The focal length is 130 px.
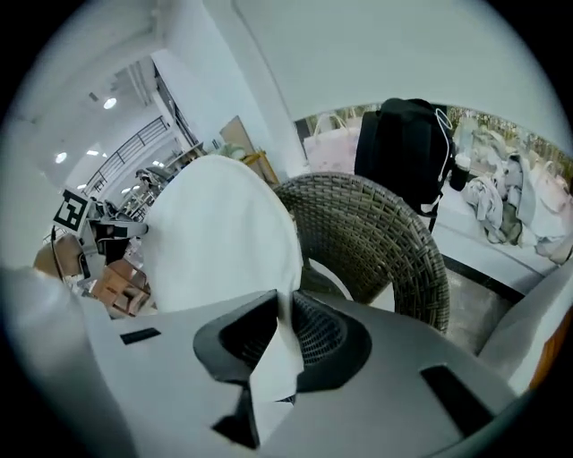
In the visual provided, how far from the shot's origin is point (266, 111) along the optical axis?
29.13 inches

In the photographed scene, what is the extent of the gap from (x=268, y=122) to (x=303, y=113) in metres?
0.25

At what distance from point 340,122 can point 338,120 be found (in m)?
0.02

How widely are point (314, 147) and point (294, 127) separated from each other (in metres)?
0.40

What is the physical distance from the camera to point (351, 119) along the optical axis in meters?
0.70

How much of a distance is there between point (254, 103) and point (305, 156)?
581mm

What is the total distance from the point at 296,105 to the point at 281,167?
0.47m

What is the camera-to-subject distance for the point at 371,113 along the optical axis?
0.30 meters

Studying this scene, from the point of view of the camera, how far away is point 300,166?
3.539ft

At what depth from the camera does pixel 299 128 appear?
929mm

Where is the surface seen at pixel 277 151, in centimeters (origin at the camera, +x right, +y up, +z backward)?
(-4.3, 55.6, -91.5)

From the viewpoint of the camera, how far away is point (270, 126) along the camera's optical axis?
805 millimetres

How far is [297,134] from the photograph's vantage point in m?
0.95

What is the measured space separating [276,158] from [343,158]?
0.52 meters

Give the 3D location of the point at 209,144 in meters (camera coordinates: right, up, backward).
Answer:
(-1.166, 1.294, -1.758)

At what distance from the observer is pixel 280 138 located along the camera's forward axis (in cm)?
88.1

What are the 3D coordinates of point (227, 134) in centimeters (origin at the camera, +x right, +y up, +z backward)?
(-60.3, 100.0, -122.9)

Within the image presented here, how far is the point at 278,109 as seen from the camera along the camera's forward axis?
2.550ft
